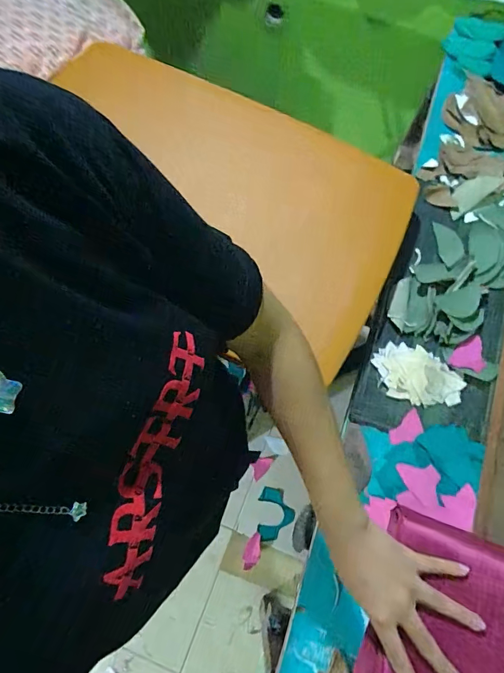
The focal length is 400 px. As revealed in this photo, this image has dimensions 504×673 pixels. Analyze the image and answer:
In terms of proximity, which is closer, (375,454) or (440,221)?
(375,454)

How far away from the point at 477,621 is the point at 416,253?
2.061ft

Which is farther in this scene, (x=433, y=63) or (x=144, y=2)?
(x=144, y=2)

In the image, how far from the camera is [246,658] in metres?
1.095

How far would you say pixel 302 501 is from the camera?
4.076ft

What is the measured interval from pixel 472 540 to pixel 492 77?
1046 mm

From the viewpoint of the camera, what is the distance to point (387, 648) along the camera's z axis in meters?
0.361

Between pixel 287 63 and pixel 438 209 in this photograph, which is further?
pixel 287 63

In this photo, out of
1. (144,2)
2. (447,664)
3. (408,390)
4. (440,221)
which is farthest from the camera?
(144,2)

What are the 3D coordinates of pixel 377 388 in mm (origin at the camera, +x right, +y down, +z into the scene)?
(232, 97, 738)

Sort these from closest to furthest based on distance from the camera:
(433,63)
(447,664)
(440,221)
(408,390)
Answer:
(447,664) → (408,390) → (440,221) → (433,63)

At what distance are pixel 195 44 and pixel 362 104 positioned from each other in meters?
0.634

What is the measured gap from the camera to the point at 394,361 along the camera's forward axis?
750 mm

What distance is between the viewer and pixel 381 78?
1.299 m

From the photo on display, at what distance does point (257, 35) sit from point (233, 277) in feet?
4.386

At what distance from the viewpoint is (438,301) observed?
742mm

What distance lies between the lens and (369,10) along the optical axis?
3.643 ft

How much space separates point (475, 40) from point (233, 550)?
5.029 feet

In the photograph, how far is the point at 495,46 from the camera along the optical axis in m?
0.957

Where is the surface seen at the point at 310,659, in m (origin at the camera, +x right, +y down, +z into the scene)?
(0.094, 0.518, 0.640)

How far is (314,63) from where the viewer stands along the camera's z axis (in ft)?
4.290

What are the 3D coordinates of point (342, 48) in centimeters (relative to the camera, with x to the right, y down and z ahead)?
(27.9, -88.5, 122.7)

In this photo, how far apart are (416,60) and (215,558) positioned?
1.626 meters
